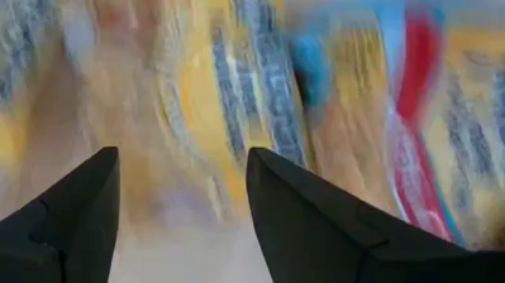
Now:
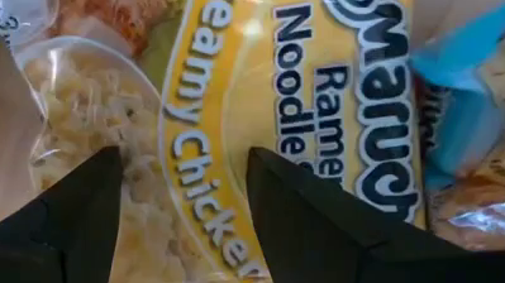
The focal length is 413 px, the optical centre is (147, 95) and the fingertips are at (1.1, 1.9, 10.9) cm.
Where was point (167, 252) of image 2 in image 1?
[166, 175]
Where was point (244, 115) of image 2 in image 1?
[198, 73]
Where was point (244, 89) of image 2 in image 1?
[197, 58]
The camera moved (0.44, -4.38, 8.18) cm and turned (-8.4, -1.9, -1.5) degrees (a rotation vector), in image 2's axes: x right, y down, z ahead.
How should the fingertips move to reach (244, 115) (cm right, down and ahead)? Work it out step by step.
Match in image 1: (198, 73)
Lens distortion: small
With the camera's turn undone = (198, 73) rotated by (8.4, 1.9, 1.5) degrees = (214, 13)
Parallax in y = 13 - 115 = -102 px
Pixels from centre = 13 - 95 = -82 px
Depth = (focal length × move down - pixels from centre × move ahead) / parallax = (413 × (-4.38) - (-82) × 8.18) / (-102) = (-1808.94 - (-670.76)) / (-102) = -1138.18 / (-102) = 11.2 cm
Right of the camera = (x - centre x) × depth / focal length = (244 - 147) × 11.2 / 413 = 2.6 cm
Down from the camera = (y - centre y) × depth / focal length = (115 - 95) × 11.2 / 413 = 0.5 cm
From the fingertips = (right, down, depth) - fingertips = (2.6, 0.5, 11.2) - (1.1, 1.9, 10.9) = (1.5, -1.4, 0.3) cm
Is that point where the fingertips would close? maybe
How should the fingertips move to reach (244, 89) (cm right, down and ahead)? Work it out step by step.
Match in image 1: (197, 58)
Lens distortion: small
With the camera's turn undone = (197, 58) rotated by (8.4, 1.9, 1.5) degrees = (214, -3)
Parallax in y = -3 - 89 = -92 px
Pixels from centre = -3 - 95 = -98 px
Depth = (focal length × move down - pixels from centre × move ahead) / parallax = (413 × (-4.38) - (-98) × 8.18) / (-92) = (-1808.94 - (-801.64)) / (-92) = -1007.3 / (-92) = 10.9 cm
Right of the camera = (x - centre x) × depth / focal length = (244 - 147) × 10.9 / 413 = 2.6 cm
Down from the camera = (y - centre y) × depth / focal length = (89 - 95) × 10.9 / 413 = -0.2 cm
From the fingertips = (right, down, depth) - fingertips = (2.6, -0.2, 10.9) - (1.1, 1.9, 10.9) = (1.5, -2.1, 0.0) cm
Is that point where the fingertips would close? no
